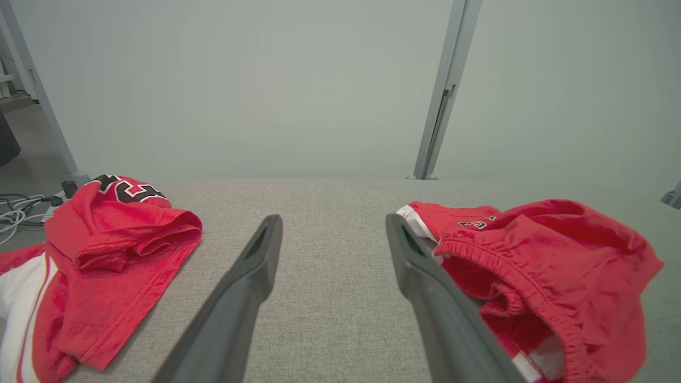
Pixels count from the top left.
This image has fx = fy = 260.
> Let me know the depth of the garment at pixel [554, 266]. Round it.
8 in
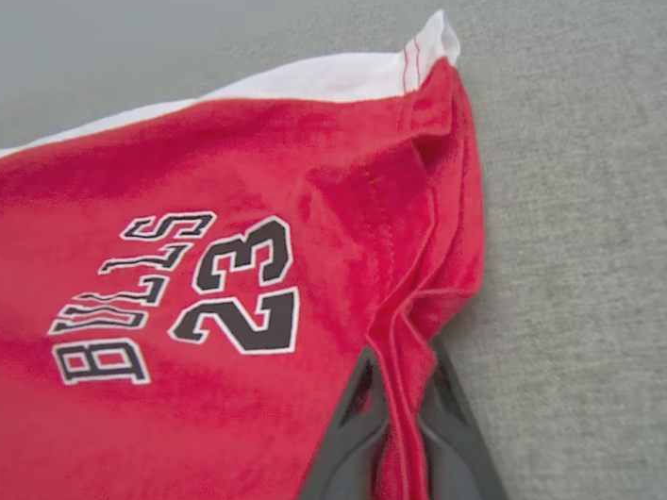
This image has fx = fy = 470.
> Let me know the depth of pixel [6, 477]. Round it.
4 in
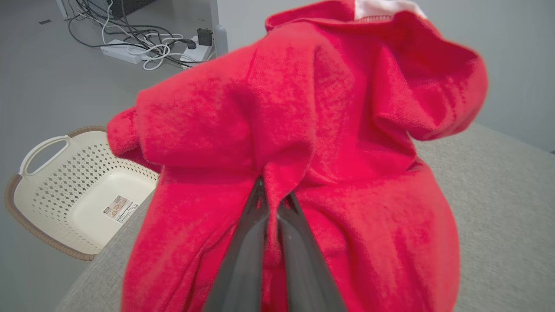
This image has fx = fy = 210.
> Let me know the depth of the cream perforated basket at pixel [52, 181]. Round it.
18 in
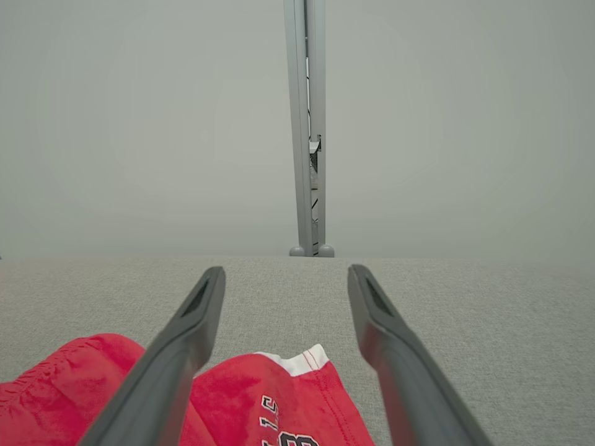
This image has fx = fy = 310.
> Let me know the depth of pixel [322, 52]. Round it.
24 in
